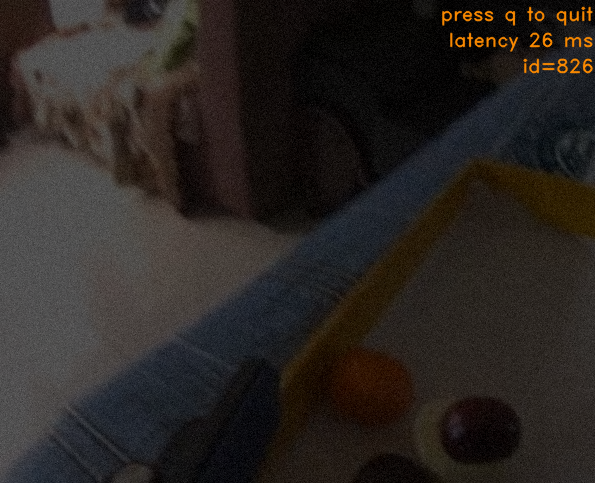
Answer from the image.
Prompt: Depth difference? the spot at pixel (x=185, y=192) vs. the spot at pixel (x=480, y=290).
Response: 144.0 cm

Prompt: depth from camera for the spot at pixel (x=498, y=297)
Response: 28.8 cm

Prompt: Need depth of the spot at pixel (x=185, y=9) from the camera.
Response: 182.4 cm

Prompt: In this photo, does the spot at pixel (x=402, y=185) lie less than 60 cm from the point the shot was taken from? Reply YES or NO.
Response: YES

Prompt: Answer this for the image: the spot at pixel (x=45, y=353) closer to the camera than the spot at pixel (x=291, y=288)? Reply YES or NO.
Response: NO

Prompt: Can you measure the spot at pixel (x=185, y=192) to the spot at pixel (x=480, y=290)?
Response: 152.6 cm

